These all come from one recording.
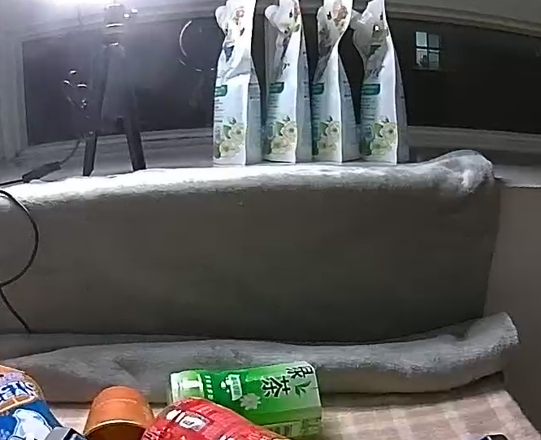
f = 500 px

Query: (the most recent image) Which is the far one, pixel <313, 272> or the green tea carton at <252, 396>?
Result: pixel <313, 272>
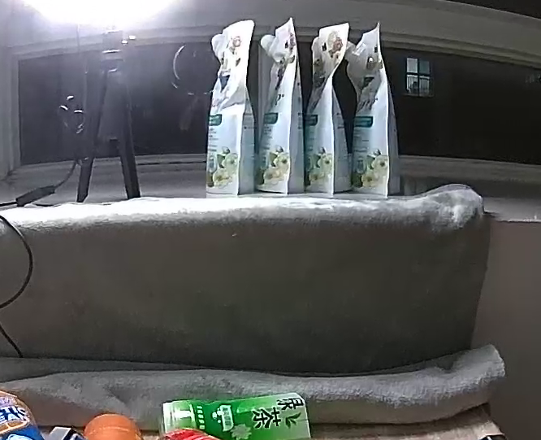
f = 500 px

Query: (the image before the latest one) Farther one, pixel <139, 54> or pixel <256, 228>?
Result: pixel <139, 54>
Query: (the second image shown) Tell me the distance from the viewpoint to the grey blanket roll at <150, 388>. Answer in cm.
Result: 43.2 cm
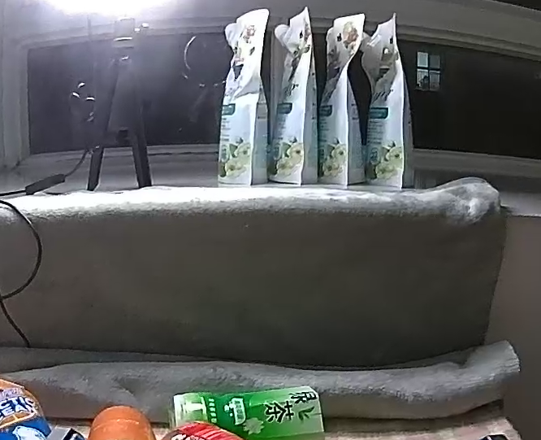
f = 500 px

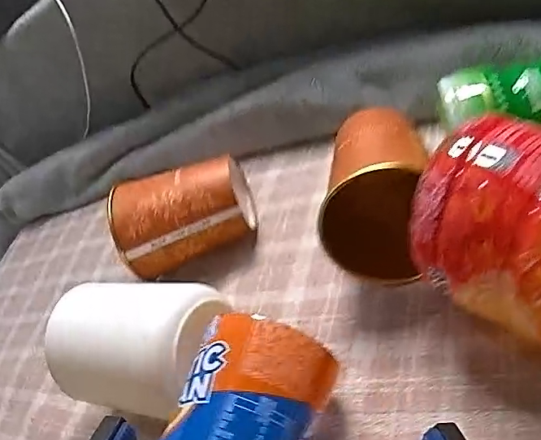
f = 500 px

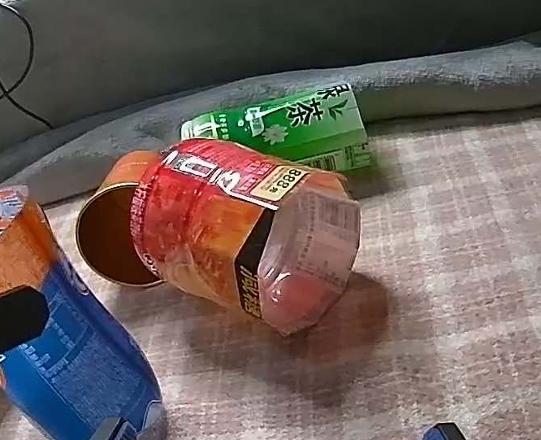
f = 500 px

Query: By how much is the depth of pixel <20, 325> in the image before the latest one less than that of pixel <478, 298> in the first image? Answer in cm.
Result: 7.3 cm
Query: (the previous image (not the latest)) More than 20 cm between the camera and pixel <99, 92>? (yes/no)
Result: yes
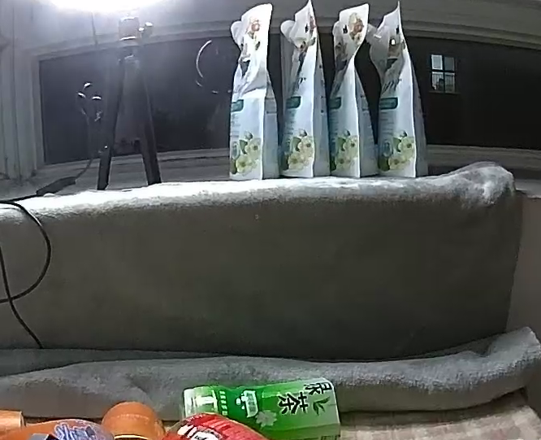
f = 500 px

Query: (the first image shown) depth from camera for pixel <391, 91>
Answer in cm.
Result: 59.5 cm
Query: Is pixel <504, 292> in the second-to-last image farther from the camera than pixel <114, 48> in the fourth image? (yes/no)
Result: no
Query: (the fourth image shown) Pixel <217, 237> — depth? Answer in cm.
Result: 31.5 cm
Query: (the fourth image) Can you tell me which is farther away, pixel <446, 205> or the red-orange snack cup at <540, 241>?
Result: pixel <446, 205>
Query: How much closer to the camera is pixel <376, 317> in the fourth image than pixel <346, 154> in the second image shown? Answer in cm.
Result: 39.9 cm
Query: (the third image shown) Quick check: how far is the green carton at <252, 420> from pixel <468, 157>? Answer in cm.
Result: 108.3 cm
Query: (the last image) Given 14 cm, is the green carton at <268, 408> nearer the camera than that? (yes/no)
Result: no
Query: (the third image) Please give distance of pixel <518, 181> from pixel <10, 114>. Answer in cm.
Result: 133.5 cm
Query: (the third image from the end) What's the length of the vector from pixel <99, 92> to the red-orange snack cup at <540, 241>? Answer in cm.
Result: 42.6 cm
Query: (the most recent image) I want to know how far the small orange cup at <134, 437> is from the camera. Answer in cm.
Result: 28.7 cm
